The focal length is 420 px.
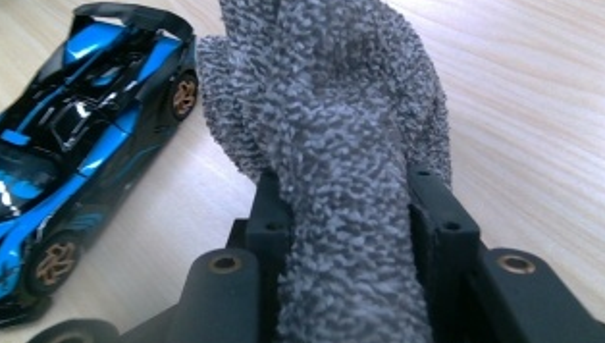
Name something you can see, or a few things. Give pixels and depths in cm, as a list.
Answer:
- grey terry cloth (334, 122): 8.5 cm

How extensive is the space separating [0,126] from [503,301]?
0.186 metres

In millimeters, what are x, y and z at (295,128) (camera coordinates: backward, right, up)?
(-86, -1, 9)

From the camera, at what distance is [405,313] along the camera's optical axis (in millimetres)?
67

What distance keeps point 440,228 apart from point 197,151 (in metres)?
0.143

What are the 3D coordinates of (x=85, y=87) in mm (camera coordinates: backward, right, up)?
(-178, -92, 35)

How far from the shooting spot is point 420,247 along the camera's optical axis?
0.079 metres

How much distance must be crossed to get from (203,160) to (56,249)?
68mm

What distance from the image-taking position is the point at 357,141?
0.083 m

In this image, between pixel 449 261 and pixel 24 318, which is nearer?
pixel 449 261

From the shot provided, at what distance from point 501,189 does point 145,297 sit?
150mm

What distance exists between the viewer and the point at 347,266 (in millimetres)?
71

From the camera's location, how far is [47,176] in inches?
6.25

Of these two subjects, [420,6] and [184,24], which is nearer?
[184,24]

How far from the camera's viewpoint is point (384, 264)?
71mm

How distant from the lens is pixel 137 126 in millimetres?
177

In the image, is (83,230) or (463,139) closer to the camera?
(83,230)

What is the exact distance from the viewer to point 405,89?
0.106 metres
